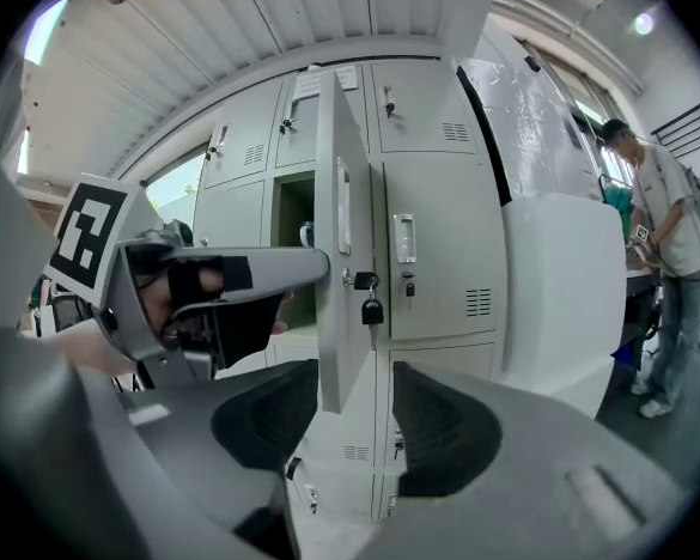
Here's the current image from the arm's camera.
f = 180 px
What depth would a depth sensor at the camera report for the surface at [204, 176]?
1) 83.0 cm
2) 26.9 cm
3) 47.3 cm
3
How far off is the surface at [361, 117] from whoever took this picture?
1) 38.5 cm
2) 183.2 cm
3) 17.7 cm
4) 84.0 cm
1
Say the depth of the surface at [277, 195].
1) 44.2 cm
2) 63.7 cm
1
